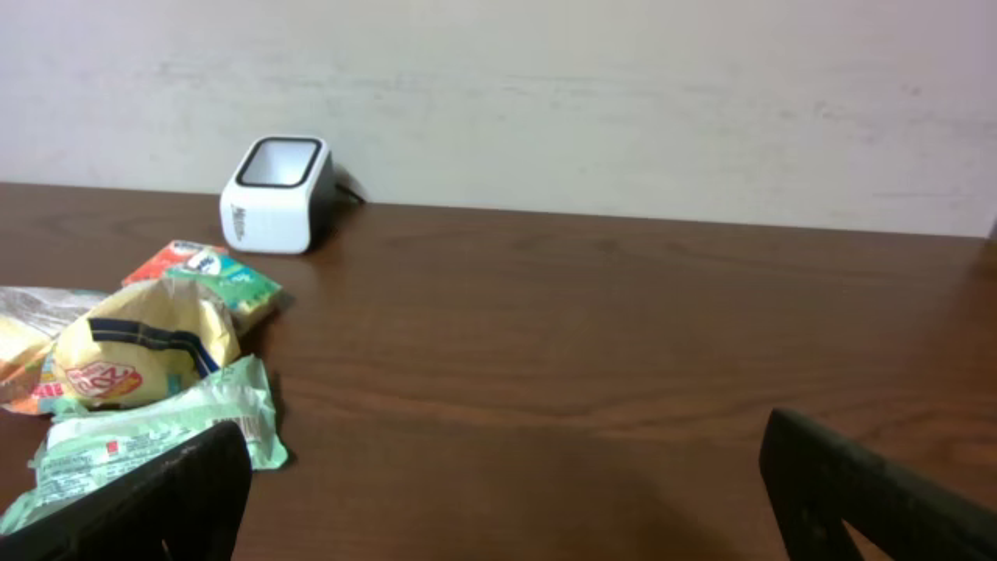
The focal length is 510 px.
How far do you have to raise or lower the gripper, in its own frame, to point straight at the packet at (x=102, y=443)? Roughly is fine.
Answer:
It's 5 inches down.
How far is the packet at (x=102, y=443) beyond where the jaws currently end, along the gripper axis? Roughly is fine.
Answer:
5 inches forward.
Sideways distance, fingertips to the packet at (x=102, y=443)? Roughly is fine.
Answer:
Approximately 8 inches to the left.
